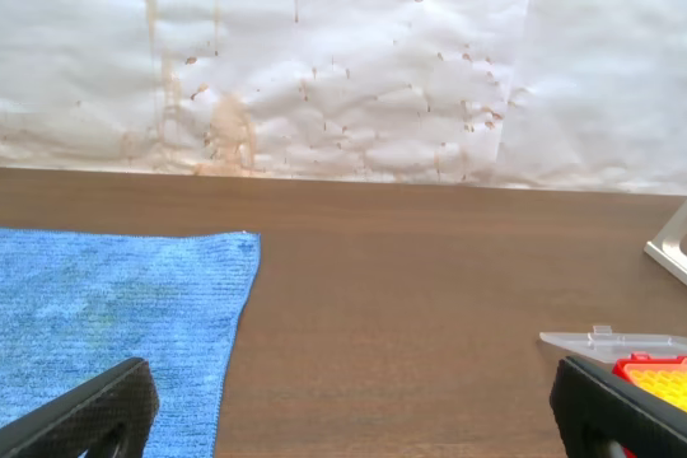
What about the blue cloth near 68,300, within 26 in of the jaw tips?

Yes.

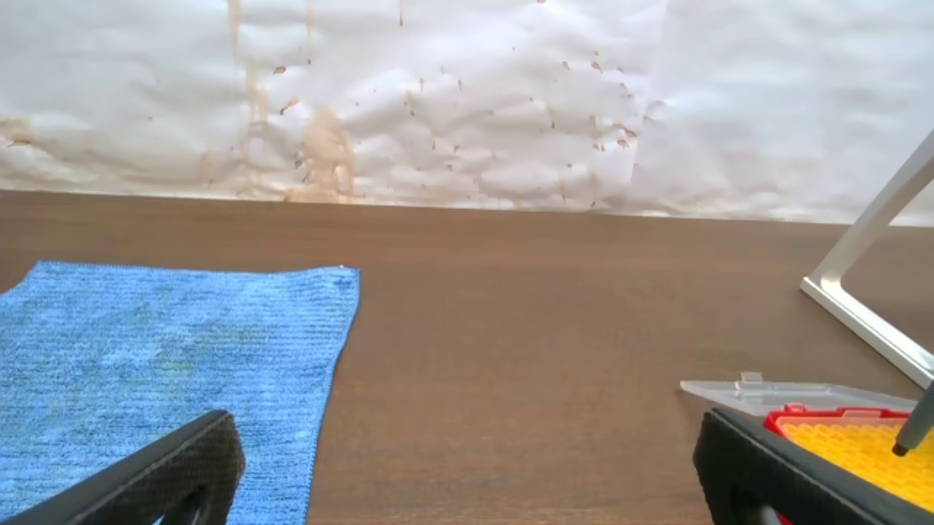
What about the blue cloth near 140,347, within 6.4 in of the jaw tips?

No.

